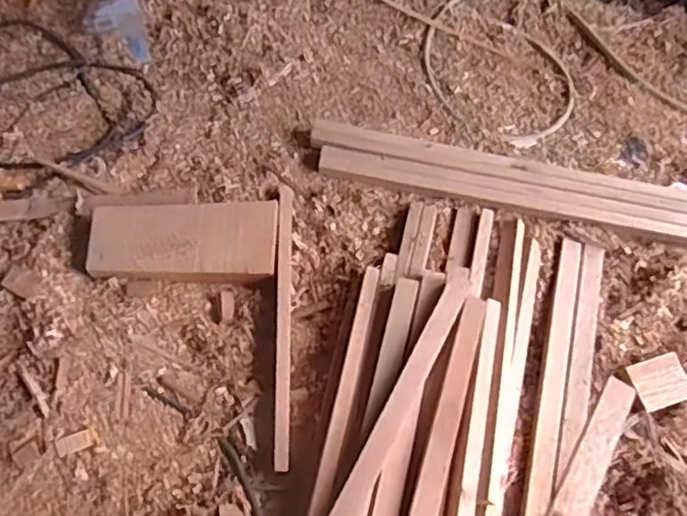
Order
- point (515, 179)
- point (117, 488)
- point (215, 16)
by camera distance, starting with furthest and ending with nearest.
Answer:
1. point (215, 16)
2. point (515, 179)
3. point (117, 488)

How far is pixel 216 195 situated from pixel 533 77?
1.590ft

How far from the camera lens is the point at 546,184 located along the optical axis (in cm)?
80.8

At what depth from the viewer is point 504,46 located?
3.081ft

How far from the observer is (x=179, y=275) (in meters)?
0.768

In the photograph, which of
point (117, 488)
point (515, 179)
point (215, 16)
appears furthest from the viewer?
point (215, 16)

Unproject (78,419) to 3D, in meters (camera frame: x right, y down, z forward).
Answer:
(-0.281, 0.170, 0.672)

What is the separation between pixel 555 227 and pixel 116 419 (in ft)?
1.844

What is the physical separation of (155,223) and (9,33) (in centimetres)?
48.2

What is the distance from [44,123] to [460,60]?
0.601m

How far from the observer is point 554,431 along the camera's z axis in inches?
26.42

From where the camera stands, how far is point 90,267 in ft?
2.446

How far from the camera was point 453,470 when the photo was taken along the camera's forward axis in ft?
2.004

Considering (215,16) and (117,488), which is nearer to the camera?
(117,488)

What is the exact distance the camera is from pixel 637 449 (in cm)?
66.5

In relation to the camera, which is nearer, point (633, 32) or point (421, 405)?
point (421, 405)

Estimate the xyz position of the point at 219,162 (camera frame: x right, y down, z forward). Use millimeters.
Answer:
(-164, -126, 839)

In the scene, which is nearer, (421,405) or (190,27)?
(421,405)

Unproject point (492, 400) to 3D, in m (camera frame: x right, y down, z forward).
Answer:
(0.155, 0.148, 0.669)

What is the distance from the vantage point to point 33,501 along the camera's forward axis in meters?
0.634

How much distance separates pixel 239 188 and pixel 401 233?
0.217m

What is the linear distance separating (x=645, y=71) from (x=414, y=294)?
20.33 inches

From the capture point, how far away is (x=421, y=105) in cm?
88.5
